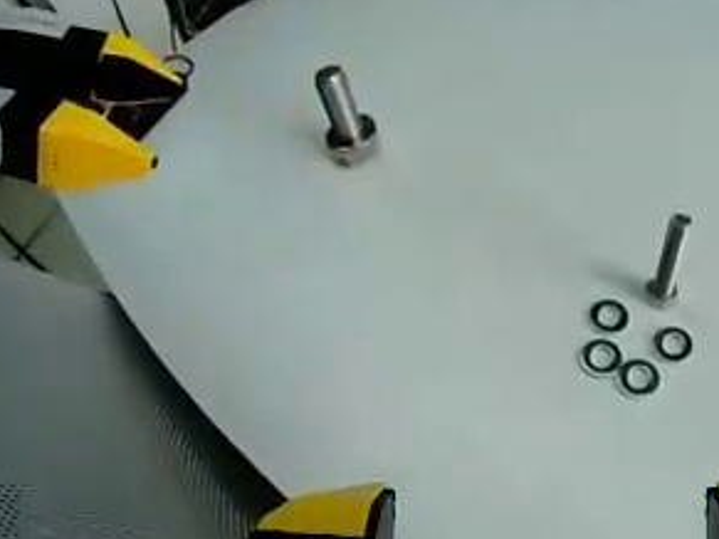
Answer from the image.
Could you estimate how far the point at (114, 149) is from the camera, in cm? Roughly 17.7 centimetres.
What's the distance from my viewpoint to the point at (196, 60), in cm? Roughly 55.7 centimetres.
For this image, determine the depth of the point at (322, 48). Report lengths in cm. Roughly 47.1 centimetres.
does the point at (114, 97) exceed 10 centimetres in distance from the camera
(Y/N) Y.
